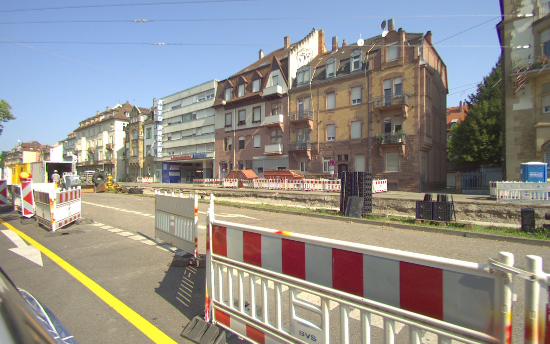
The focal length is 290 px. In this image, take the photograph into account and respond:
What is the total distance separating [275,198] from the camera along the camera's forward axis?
20.8 metres

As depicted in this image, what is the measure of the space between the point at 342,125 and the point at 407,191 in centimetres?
918

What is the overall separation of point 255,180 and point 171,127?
87.6ft

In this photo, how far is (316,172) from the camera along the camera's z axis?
1269 inches

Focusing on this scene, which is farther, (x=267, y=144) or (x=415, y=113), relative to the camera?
(x=267, y=144)

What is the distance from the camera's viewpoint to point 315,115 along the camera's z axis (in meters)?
32.3

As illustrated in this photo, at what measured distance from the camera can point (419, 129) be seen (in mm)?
25327

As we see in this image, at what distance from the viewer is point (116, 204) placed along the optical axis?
13987 millimetres

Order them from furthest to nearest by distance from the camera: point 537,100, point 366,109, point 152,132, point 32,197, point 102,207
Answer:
point 152,132 → point 366,109 → point 537,100 → point 102,207 → point 32,197

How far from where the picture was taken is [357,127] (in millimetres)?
29306

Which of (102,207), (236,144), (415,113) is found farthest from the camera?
(236,144)

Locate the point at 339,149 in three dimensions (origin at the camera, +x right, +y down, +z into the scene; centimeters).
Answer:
(726, -223, 3035)

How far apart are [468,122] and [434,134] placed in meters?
16.5

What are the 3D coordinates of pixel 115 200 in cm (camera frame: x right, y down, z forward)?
(-877, 160, 1609)

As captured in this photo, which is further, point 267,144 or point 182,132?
point 182,132

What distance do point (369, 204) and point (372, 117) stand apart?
21.4m

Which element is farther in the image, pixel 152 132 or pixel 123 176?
pixel 123 176

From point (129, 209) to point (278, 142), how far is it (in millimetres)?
25670

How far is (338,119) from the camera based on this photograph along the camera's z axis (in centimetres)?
3052

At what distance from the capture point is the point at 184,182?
185ft

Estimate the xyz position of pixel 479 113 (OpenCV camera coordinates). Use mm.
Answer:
(29138, -7888, 39972)

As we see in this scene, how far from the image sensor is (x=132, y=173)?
63301 mm

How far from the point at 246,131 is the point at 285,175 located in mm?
12714
